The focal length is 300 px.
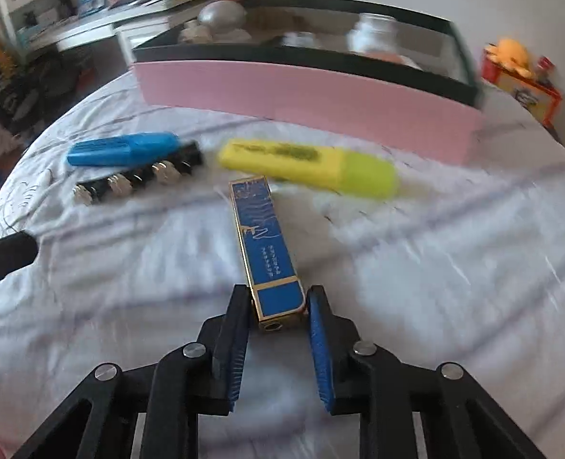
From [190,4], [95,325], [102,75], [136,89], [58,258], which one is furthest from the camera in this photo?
[102,75]

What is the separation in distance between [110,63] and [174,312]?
244.1 centimetres

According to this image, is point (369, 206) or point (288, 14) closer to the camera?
point (369, 206)

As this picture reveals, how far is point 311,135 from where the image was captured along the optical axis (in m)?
0.196

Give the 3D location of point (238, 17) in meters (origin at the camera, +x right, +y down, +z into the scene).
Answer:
(-0.047, -0.230, 0.258)

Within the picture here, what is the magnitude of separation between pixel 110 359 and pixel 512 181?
26.2 centimetres

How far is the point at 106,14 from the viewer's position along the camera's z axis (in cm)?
89.7

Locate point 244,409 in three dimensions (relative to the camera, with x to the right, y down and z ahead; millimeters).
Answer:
(-14, 68, 96)

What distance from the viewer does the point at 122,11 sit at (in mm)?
806

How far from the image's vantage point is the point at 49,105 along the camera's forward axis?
3.856ft

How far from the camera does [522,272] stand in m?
0.120

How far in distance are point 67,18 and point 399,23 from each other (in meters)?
2.315

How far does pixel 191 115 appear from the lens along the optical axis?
221mm

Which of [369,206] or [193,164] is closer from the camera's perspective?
[369,206]

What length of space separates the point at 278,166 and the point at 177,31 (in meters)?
0.211

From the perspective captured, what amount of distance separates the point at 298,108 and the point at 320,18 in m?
0.238

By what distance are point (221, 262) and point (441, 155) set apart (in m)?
0.154

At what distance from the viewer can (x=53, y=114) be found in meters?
1.224

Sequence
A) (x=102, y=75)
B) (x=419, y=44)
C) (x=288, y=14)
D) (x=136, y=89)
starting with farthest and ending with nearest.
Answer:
(x=102, y=75), (x=288, y=14), (x=419, y=44), (x=136, y=89)

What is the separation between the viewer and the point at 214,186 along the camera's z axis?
0.170 metres

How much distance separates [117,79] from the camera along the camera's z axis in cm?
30.0

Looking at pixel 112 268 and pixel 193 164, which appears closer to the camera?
pixel 112 268

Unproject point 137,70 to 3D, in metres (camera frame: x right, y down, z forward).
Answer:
(-0.133, -0.145, 0.217)
